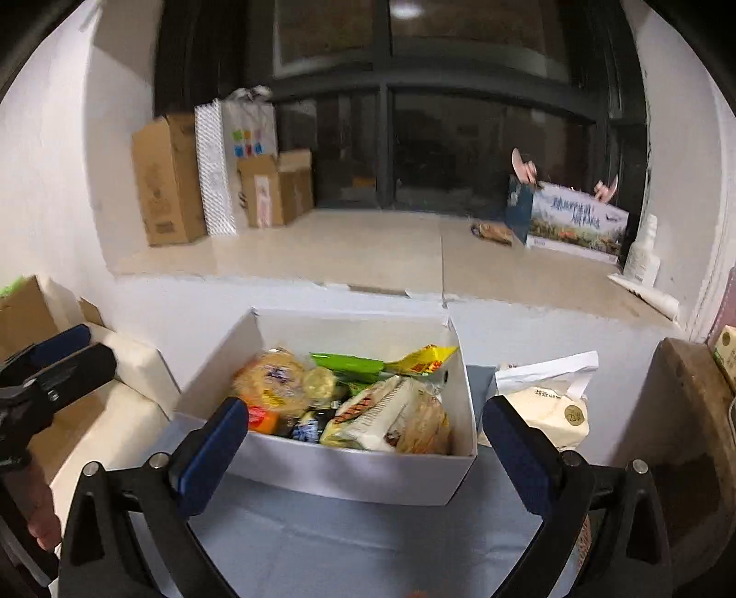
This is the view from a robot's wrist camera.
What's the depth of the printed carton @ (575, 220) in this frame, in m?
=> 0.513 meters
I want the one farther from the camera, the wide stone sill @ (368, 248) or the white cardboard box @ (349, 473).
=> the wide stone sill
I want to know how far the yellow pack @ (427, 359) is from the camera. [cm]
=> 29.7 centimeters
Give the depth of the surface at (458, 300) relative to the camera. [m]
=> 0.391 meters
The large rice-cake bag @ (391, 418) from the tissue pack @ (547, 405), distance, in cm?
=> 18.6 centimeters
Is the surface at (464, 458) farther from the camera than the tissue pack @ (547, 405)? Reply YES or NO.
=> NO
